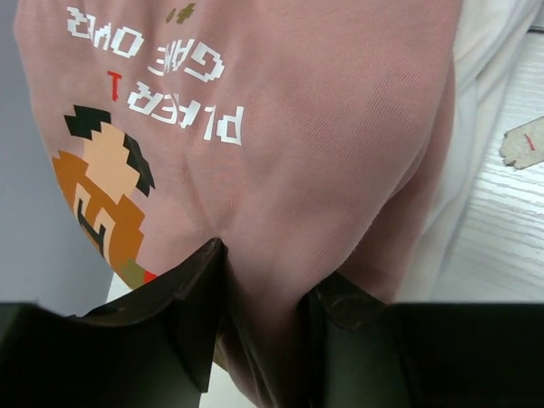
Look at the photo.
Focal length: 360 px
Tell me the distance from the viewpoint to the spot at pixel column 484, row 69. No need to be exact.
Roughly 0.16 metres.
distance camera the spot at pixel column 88, row 22
No need to be exact.
Depth: 0.16 metres.
The spot at pixel column 504, row 103 or the spot at pixel column 207, row 329: which one is nearer the camera?
The spot at pixel column 207, row 329 is closer to the camera.
How far into the scene is the spot at pixel column 499, row 236, counting from the camera? No need to be exact.
0.18 metres, roughly.
whats closer to the camera the spot at pixel column 294, row 374 or the spot at pixel column 21, row 178
The spot at pixel column 294, row 374 is closer.
